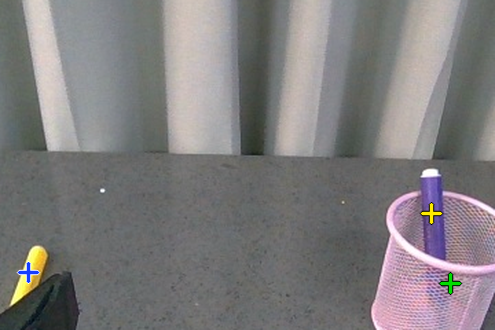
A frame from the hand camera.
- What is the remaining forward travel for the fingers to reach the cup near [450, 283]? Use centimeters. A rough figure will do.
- The fingertips would draw level with the cup near [450, 283] after a forward move of 20 centimetres.
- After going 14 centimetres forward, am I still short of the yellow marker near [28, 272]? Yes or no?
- yes
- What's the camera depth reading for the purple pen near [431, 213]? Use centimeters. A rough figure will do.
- The depth at the purple pen near [431, 213] is 40 centimetres.
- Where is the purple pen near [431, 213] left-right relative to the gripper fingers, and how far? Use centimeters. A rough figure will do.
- In the left-right direction, the purple pen near [431, 213] is displaced from the claw by 13 centimetres right.
